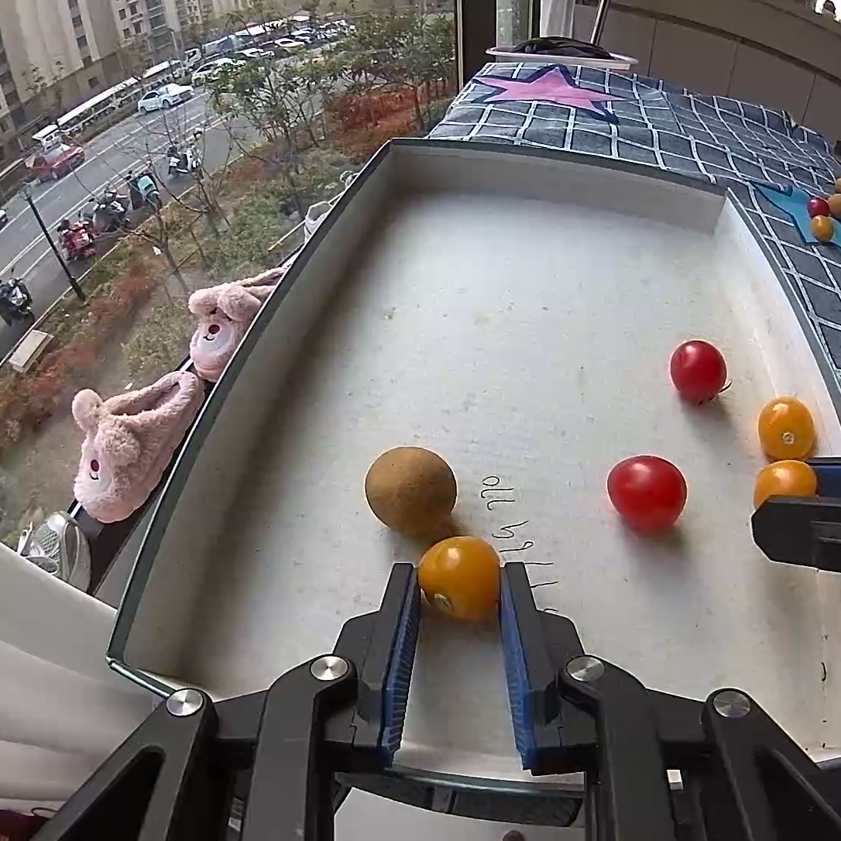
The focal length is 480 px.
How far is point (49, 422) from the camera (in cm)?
124.1
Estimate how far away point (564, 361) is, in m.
0.178
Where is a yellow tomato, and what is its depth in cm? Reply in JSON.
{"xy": [787, 475], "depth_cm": 11.4}
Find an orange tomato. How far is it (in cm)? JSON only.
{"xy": [787, 430], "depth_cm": 14.2}
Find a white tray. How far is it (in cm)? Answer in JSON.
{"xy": [495, 307], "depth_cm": 19.5}
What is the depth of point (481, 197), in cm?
25.6
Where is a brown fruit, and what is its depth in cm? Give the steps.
Location: (409, 482)
Edges: (368, 472), (453, 506)
Apparent size = √((453 − 368)² + (506 − 472)²) = 92 px
Physical size ≈ 2.5 cm
Distance = focal length × physical size / apparent size = 480 × 2.5 / 92 = 13.0 cm
